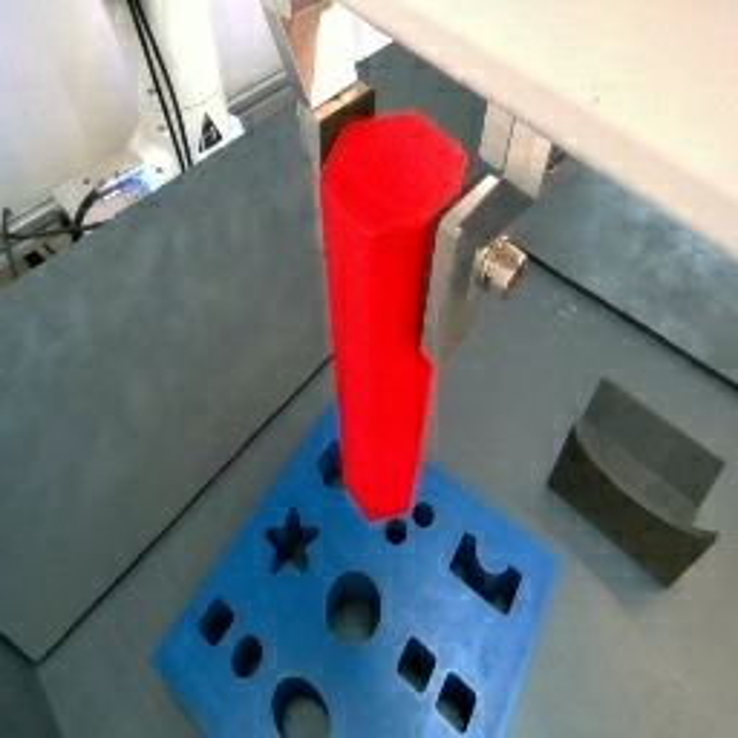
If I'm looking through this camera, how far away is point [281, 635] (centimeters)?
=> 33.7
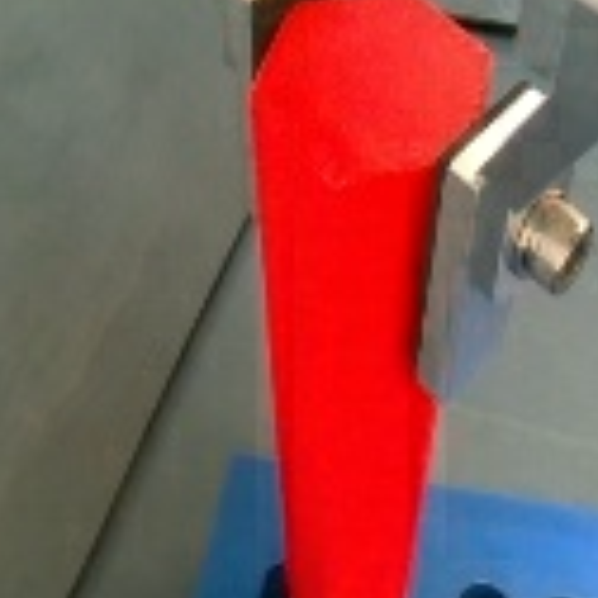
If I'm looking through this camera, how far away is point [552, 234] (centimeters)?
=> 11.0
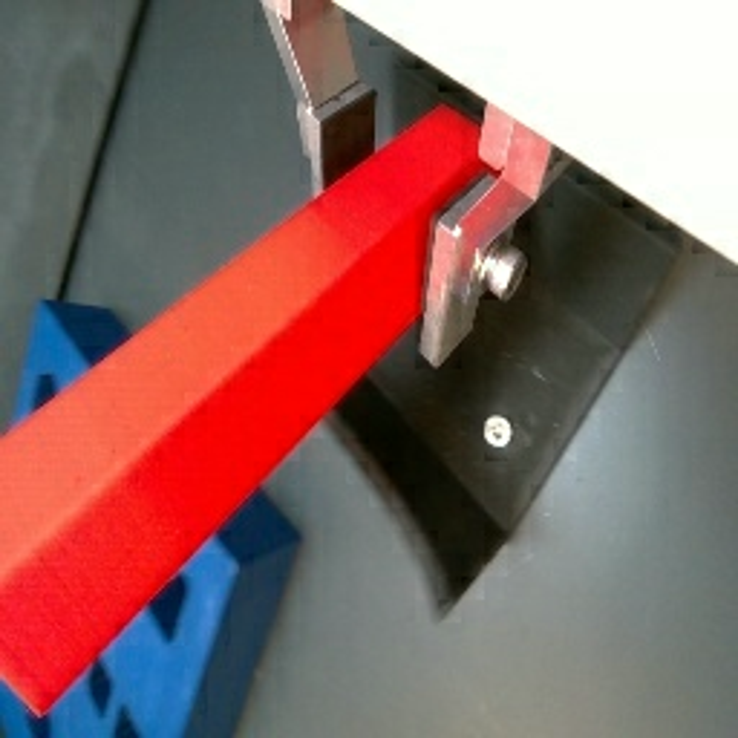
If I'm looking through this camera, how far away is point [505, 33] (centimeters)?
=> 7.1
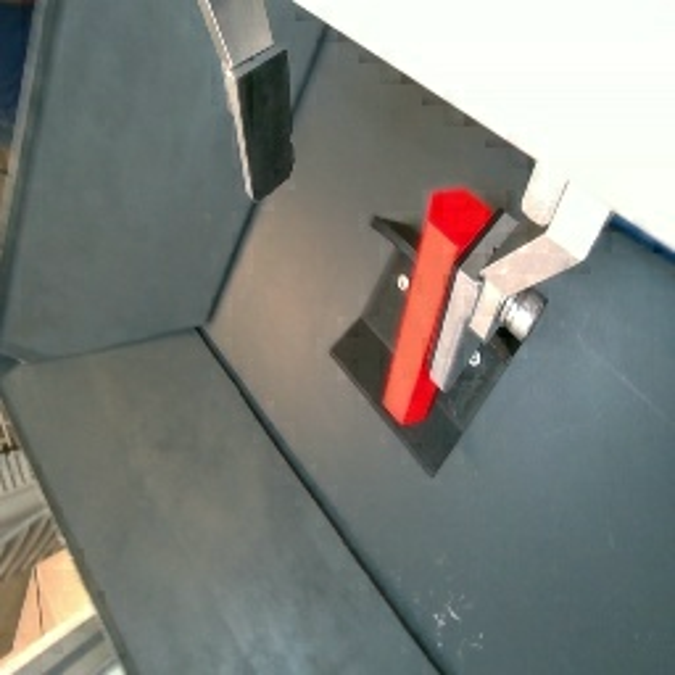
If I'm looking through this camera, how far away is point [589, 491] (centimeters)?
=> 30.7
